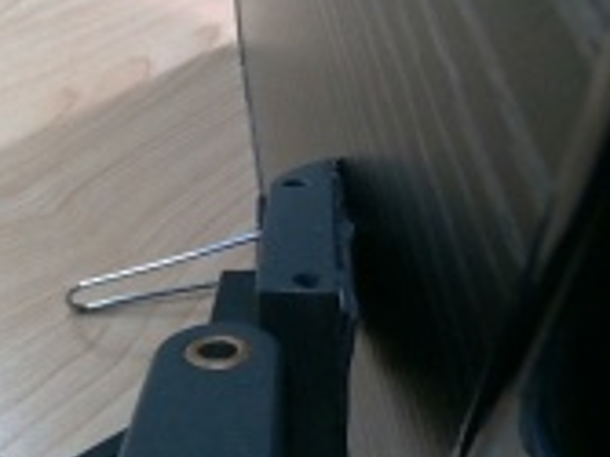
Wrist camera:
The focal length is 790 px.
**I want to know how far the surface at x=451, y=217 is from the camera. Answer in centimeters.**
6.8

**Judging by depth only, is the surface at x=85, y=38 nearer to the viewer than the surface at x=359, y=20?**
no

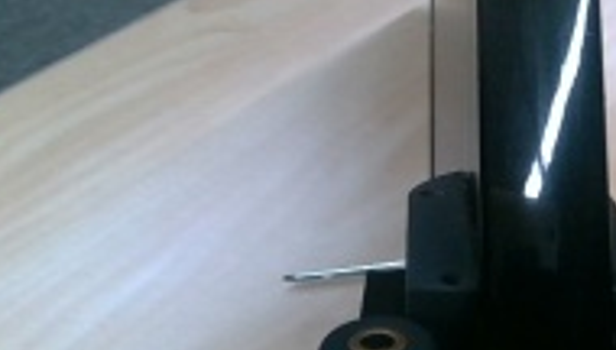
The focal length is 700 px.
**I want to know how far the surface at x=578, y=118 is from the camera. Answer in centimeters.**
7.5

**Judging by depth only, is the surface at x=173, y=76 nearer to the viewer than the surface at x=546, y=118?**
no

